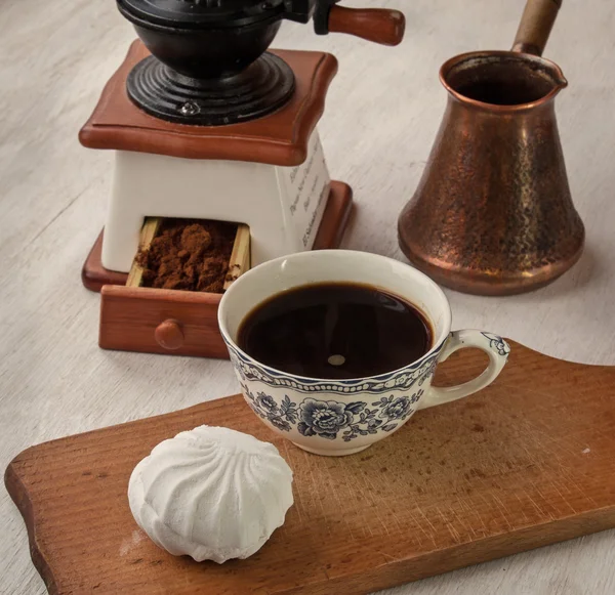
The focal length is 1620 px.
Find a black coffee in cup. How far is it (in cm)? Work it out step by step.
Position in the image: (335, 332)
Edges: (239, 332), (432, 332)
Size in the image = 432 − 239 = 193 px
True size ≈ 8.0 cm
Depth = focal length × true size / size in the image = 1620 × 8.0 / 193 = 67.2 cm
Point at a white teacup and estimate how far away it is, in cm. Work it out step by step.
Position in the image: (356, 397)
Edges: (227, 344), (501, 367)
Size in the image = √((501 − 227)² + (367 − 344)²) = 275 px
True size ≈ 11.1 cm
Depth = focal length × true size / size in the image = 1620 × 11.1 / 275 = 65.4 cm
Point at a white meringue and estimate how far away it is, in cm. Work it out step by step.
Position in the image: (210, 494)
Edges: (128, 500), (290, 487)
Size in the image = √((290 − 128)² + (500 − 487)²) = 163 px
True size ≈ 6.2 cm
Depth = focal length × true size / size in the image = 1620 × 6.2 / 163 = 61.6 cm
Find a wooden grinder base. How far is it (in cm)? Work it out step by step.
Position in the image: (321, 241)
Edges: (81, 275), (350, 212)
Size in the image = √((350 − 81)² + (275 − 212)²) = 276 px
True size ≈ 14.3 cm
Depth = focal length × true size / size in the image = 1620 × 14.3 / 276 = 83.9 cm
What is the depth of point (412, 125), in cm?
95.8
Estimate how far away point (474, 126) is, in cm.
75.5
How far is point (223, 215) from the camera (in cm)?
77.5
